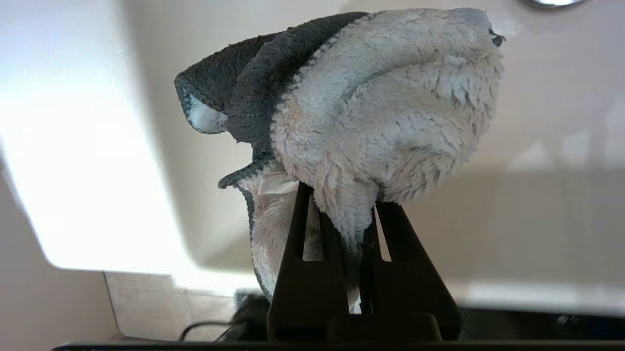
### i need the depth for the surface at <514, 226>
277 mm

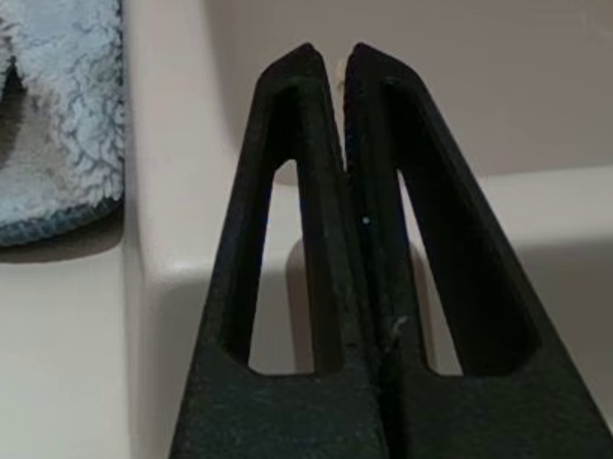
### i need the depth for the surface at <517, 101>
334 mm

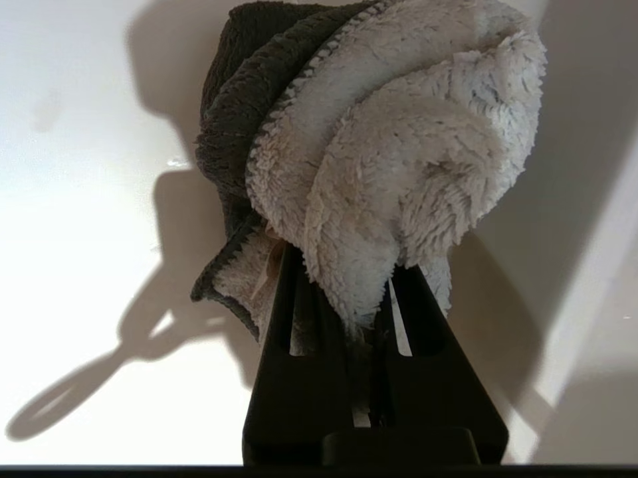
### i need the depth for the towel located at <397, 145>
87 mm

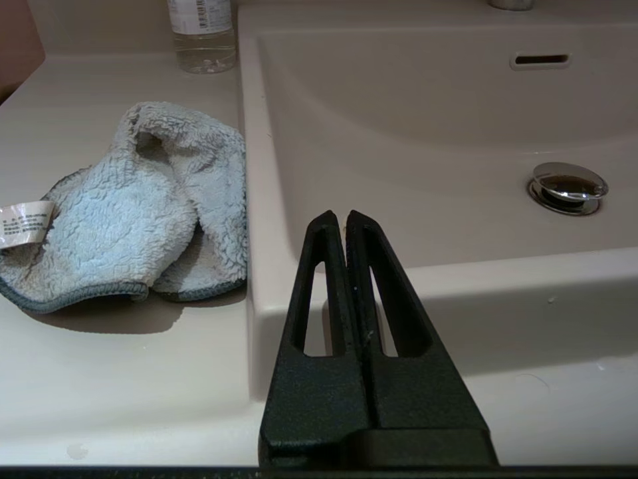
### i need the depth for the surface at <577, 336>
187 mm

